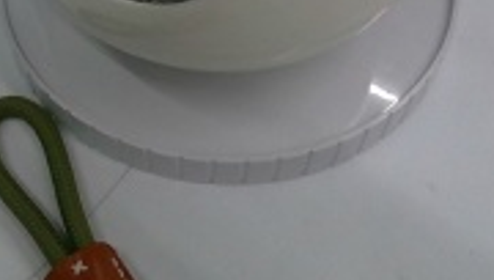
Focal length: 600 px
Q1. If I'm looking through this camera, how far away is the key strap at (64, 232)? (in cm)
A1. 18.1 centimetres

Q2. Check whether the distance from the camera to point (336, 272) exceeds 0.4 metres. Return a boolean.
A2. False

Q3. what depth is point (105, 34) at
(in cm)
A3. 16.2 centimetres

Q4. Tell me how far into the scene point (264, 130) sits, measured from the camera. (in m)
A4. 0.190 metres

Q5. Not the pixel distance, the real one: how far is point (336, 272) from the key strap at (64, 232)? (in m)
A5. 0.084 metres

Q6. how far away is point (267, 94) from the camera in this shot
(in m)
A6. 0.196 metres

